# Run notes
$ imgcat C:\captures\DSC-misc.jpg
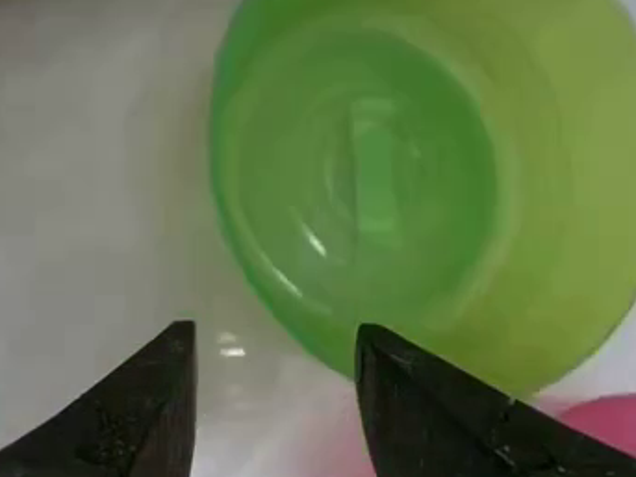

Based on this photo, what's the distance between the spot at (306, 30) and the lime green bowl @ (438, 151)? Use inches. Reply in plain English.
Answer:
From the spot at (306, 30) to the lime green bowl @ (438, 151) it is 2.2 inches.
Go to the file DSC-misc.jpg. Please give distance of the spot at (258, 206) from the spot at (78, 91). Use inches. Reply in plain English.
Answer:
The spot at (78, 91) lies at a distance from the spot at (258, 206) of about 2.4 inches.
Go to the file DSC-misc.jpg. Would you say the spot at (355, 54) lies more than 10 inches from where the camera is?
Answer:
no
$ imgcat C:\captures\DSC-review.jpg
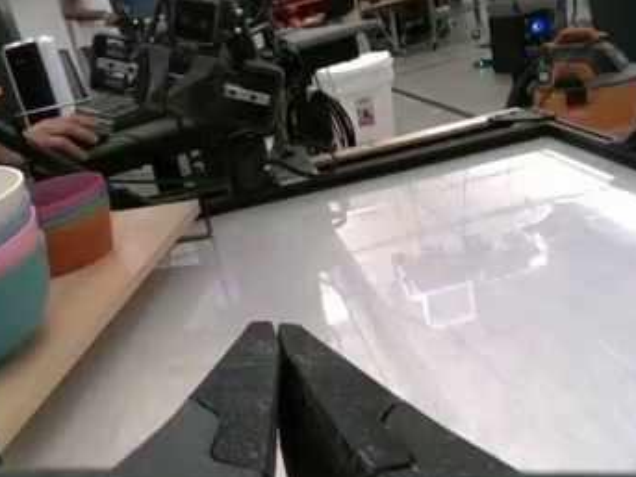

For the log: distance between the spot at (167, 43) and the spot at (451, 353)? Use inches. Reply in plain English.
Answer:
The segment joining the spot at (167, 43) and the spot at (451, 353) has a length of 14.6 inches.
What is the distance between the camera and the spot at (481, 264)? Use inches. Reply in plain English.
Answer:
The estimated depth of the spot at (481, 264) from the camera is 20.0 inches.
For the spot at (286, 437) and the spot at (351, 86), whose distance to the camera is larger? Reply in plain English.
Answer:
Of the spot at (286, 437) and the spot at (351, 86), the one with the larger depth is the spot at (351, 86).
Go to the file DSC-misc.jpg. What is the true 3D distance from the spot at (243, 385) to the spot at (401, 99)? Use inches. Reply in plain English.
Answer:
Measured in 3D, the distance from the spot at (243, 385) to the spot at (401, 99) is 3.9 inches.
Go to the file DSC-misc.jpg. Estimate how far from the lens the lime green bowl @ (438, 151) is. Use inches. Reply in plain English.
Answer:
The lime green bowl @ (438, 151) lies at roughly 7.8 inches from the camera.
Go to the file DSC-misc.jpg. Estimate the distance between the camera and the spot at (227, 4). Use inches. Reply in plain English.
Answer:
The distance between the lens and the spot at (227, 4) is 7.0 inches.
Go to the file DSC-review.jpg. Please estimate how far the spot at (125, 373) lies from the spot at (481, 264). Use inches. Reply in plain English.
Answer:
Measured point to point, the spot at (125, 373) and the spot at (481, 264) are 11.6 inches apart.
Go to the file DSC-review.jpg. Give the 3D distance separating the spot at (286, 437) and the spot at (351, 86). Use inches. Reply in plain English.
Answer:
The distance from the spot at (286, 437) to the spot at (351, 86) is 131.6 inches.
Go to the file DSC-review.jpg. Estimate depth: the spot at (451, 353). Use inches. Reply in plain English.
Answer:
From the lens, the spot at (451, 353) is about 15.9 inches away.
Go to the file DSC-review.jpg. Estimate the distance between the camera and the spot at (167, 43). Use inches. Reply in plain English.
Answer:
The spot at (167, 43) sits 21.6 inches from the camera.
